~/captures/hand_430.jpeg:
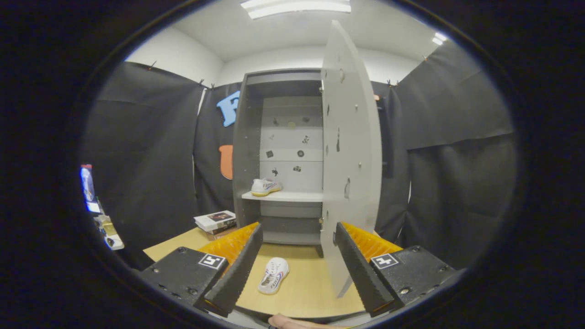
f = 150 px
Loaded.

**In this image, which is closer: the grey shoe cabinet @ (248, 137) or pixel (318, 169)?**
the grey shoe cabinet @ (248, 137)

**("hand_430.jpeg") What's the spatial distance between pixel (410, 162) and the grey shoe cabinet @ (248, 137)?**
120 centimeters

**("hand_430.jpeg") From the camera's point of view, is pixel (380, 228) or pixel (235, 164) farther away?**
pixel (380, 228)

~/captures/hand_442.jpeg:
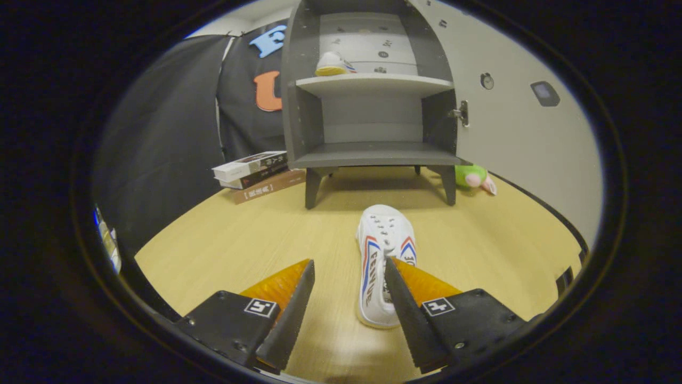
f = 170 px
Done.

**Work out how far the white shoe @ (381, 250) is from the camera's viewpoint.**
17 centimeters

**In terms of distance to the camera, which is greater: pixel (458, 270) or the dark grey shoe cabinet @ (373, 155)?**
the dark grey shoe cabinet @ (373, 155)

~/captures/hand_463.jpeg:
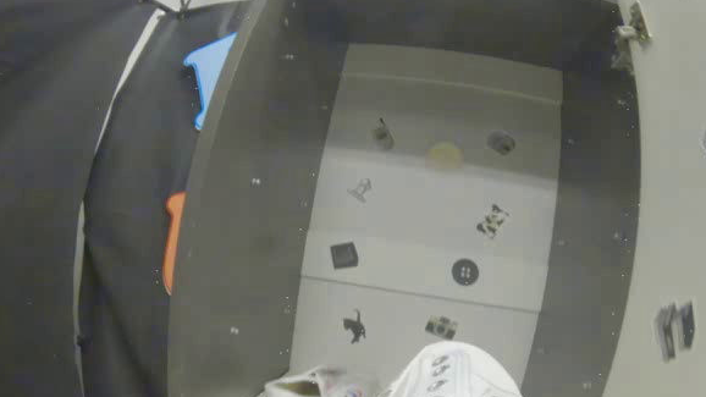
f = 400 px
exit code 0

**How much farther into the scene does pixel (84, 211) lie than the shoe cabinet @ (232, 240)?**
53 centimeters

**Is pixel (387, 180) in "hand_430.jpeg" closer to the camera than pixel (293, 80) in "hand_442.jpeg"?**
no

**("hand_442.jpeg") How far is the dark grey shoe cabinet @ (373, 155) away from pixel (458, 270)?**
25 centimeters

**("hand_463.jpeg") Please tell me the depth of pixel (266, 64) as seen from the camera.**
39 centimeters

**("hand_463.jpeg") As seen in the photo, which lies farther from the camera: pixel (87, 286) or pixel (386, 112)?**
pixel (87, 286)

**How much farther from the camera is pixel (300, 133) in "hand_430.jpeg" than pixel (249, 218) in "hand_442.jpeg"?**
47 centimeters

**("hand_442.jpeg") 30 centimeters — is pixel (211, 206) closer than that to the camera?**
no

